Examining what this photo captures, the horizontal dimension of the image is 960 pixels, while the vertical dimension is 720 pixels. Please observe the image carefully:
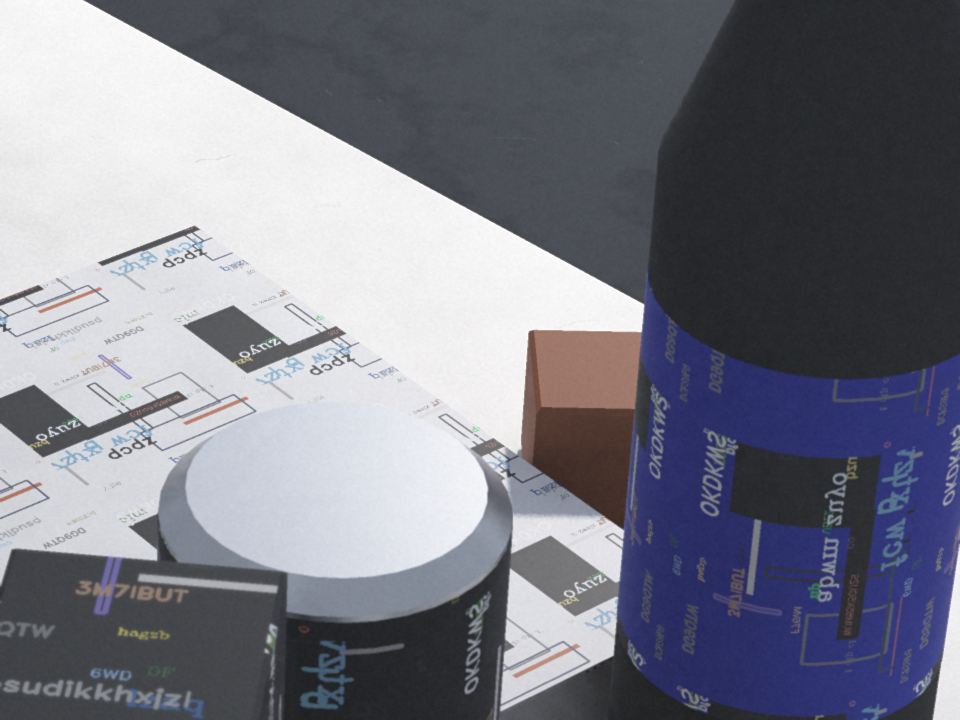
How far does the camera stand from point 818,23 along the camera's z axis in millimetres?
615

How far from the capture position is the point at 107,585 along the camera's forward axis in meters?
0.470

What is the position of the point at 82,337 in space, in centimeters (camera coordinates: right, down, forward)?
(-8.4, -0.5, 80.9)

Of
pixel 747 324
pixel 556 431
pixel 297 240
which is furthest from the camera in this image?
pixel 297 240

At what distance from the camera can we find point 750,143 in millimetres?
625

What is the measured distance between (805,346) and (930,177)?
0.115 ft

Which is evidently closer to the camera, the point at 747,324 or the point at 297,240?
the point at 747,324

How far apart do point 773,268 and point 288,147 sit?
0.306 m

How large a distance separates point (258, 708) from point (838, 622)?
23.0cm

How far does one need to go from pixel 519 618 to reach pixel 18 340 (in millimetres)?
138

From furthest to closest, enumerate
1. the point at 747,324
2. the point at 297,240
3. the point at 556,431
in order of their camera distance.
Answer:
the point at 297,240, the point at 556,431, the point at 747,324

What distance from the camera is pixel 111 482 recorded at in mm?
766

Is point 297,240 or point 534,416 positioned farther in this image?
point 297,240

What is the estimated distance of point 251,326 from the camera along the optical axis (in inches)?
32.14

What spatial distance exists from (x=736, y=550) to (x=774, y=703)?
0.033 meters

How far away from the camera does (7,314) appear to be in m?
0.815

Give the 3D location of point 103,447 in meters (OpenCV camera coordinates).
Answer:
(-0.076, 0.018, 0.776)

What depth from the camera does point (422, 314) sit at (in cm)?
85.8

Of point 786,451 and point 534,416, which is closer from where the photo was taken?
point 786,451

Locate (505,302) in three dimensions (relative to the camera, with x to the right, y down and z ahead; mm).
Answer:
(6, -13, 864)

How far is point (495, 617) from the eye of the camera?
0.571 m

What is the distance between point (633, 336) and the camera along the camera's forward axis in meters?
0.800

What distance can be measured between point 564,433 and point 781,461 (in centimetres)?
13.7
